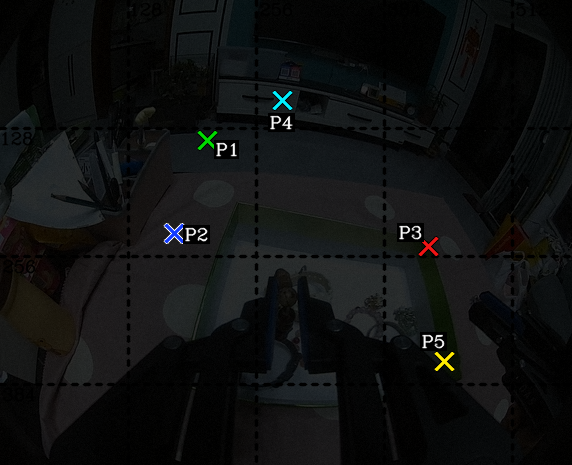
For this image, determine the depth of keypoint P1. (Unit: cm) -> 134.4 centimetres
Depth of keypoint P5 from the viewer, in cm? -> 17.0 centimetres
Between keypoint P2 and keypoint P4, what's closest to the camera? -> keypoint P2
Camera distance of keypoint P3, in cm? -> 27.0 centimetres
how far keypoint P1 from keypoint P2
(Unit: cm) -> 126.3 centimetres
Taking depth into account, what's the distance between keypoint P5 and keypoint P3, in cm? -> 16.5 centimetres
